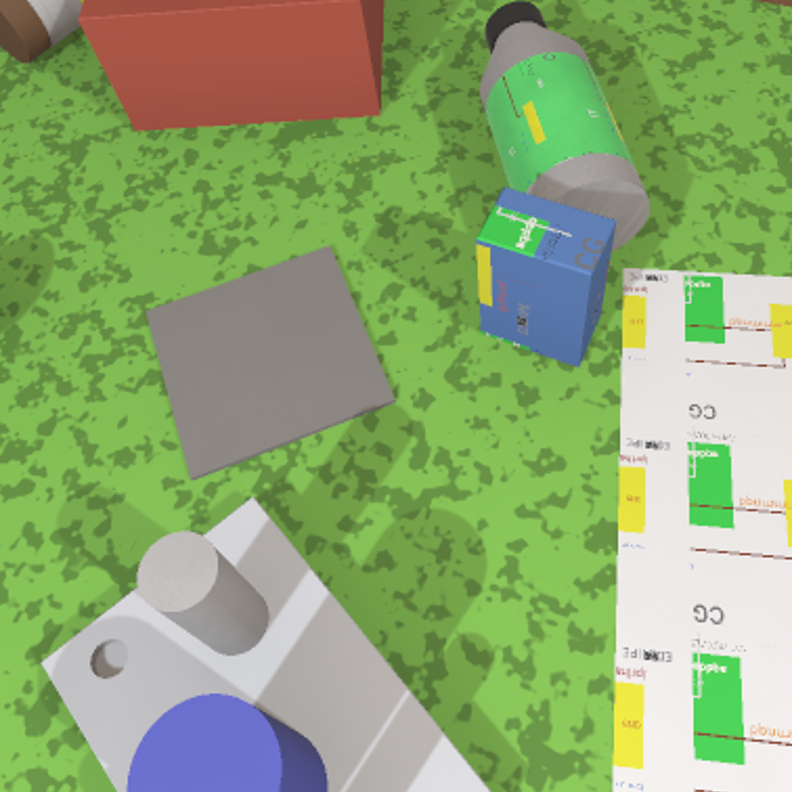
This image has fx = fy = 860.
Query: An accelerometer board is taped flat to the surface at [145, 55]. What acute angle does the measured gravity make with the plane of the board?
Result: 0°.
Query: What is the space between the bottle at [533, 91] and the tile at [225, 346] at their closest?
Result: 0.08 m.
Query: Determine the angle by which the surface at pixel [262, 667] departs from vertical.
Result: 90°.
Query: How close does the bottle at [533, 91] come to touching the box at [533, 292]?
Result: 0.01 m.
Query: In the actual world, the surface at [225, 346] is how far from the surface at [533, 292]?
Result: 0.14 m.
